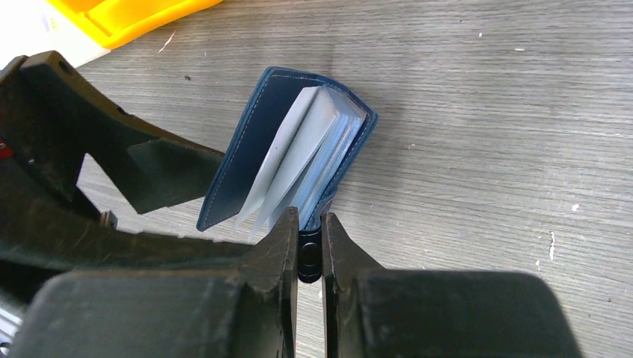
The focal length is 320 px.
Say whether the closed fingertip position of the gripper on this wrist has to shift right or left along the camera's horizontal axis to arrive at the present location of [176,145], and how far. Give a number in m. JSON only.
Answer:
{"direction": "left", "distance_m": 0.077}

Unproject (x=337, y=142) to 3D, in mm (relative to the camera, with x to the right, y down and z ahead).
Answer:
(9, -19, 158)

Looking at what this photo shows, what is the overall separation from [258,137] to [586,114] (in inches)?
6.72

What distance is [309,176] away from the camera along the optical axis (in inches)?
6.53

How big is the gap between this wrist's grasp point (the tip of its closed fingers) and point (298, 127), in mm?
49

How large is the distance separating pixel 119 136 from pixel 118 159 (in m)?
0.01

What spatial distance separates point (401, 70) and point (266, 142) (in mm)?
96

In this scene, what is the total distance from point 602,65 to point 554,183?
0.06 meters

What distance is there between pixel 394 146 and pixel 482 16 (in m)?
0.09

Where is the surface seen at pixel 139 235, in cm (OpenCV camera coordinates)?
(-6.5, 2.0, 11.8)

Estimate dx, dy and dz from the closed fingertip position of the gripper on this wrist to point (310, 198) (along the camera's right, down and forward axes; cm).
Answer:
(-0.1, -0.7, 1.9)

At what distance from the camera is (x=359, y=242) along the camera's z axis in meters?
0.23

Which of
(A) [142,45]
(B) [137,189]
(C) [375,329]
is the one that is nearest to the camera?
(C) [375,329]

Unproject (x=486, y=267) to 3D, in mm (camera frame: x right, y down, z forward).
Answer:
(104, 54, 199)

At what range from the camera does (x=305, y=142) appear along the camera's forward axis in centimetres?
16.5

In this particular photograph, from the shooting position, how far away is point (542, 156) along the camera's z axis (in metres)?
0.18

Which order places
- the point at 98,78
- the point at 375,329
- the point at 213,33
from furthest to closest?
the point at 98,78 → the point at 213,33 → the point at 375,329

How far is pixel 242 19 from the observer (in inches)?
9.25

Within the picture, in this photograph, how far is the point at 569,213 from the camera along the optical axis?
0.18 meters

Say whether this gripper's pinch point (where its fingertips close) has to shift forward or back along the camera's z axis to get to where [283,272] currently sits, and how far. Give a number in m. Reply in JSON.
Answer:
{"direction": "back", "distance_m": 0.072}

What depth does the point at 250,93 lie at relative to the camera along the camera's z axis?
0.800 feet

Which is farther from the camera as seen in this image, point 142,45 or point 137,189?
point 142,45

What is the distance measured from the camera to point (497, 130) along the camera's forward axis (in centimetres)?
18.3

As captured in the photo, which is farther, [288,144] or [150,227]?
[150,227]

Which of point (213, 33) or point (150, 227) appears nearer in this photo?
point (213, 33)

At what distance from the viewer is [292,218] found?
127 millimetres

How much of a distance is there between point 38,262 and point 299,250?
0.259ft
